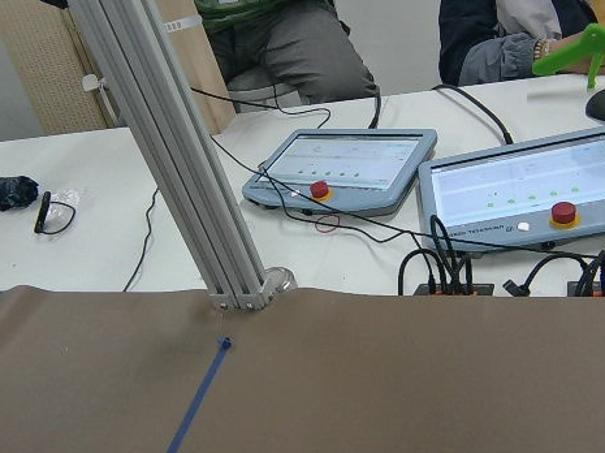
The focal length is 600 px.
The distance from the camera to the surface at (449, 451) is 18.8 inches.
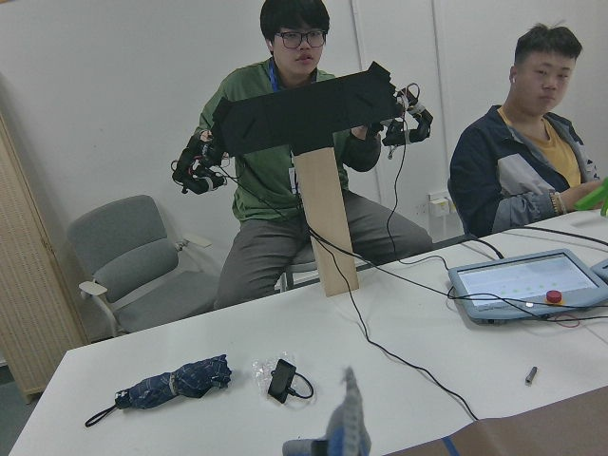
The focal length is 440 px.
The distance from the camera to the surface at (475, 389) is 32.6 inches.
